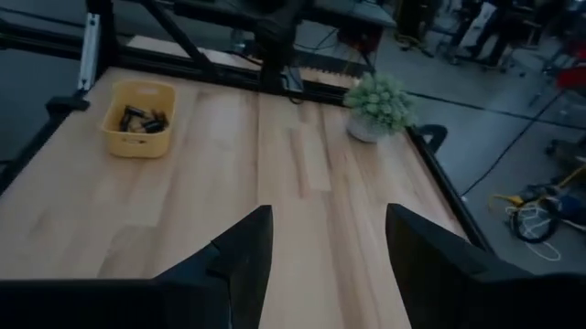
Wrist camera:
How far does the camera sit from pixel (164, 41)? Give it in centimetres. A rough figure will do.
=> 77
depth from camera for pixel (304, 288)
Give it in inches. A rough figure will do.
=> 15
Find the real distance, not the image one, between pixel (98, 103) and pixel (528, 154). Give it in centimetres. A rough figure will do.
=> 341
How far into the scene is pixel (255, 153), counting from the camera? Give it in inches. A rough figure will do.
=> 22
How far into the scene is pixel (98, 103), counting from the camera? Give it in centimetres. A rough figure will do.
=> 56
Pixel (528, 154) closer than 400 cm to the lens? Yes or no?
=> yes
